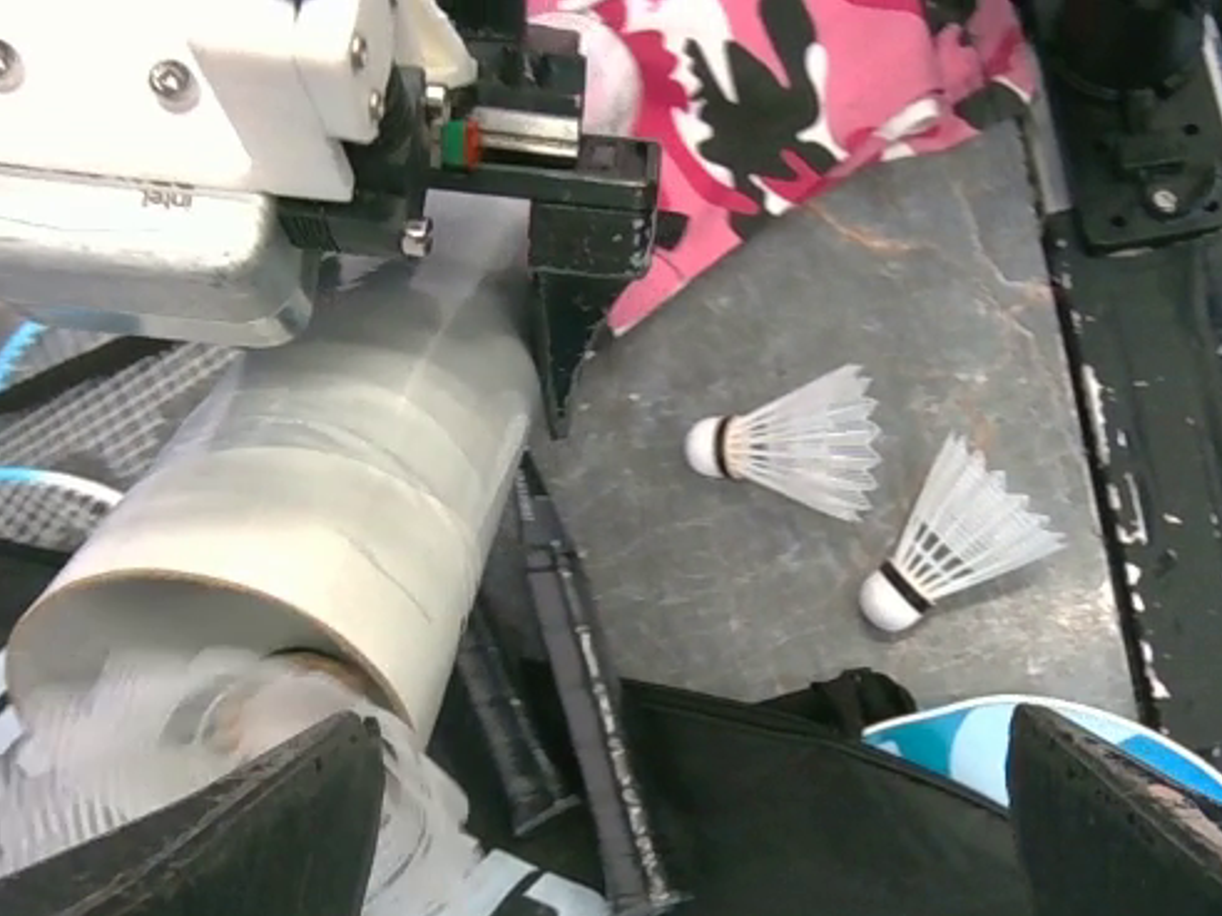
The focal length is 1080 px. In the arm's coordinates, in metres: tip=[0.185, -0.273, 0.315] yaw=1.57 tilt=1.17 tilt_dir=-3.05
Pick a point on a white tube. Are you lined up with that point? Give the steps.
White tube: pixel (302, 531)
Where the gripper would land if it went straight down: (845, 837)
Offset right in the picture: about -0.063 m
Offset up in the picture: about 0.034 m
Picture right, in the arm's axes = (cos(yaw), sin(yaw)) = (cos(1.57), sin(1.57)) = (0.001, 1.000)
Picture up, in the arm's axes = (-sin(yaw), cos(yaw)) = (-1.000, 0.001)
Move = offset right * picture right + offset up * picture up = -0.063 * (0.001, 1.000) + 0.034 * (-1.000, 0.001) = (-0.034, -0.063) m
Target = tip + move = (0.185, -0.273) + (-0.034, -0.063) = (0.151, -0.336) m
Distance to move = sqrt((-0.034)^2 + (-0.063)^2) = 0.072 m
Lined up (within 0.02 m)? 0.072 >= 0.02, so no
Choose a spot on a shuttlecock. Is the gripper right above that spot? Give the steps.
Shuttlecock: pixel (976, 533)
Where the gripper would land if it went straight down: (845, 837)
Offset right in the picture: about 0.056 m
Offset up in the picture: about 0.112 m
Picture right, in the arm's axes = (cos(yaw), sin(yaw)) = (cos(1.57), sin(1.57)) = (0.001, 1.000)
Picture up, in the arm's axes = (-sin(yaw), cos(yaw)) = (-1.000, 0.001)
Move = offset right * picture right + offset up * picture up = 0.056 * (0.001, 1.000) + 0.112 * (-1.000, 0.001) = (-0.112, 0.056) m
Target = tip + move = (0.185, -0.273) + (-0.112, 0.056) = (0.073, -0.217) m
Distance to move = sqrt((-0.112)^2 + 0.056^2) = 0.125 m
Lined up (within 0.02 m)? 0.125 >= 0.02, so no
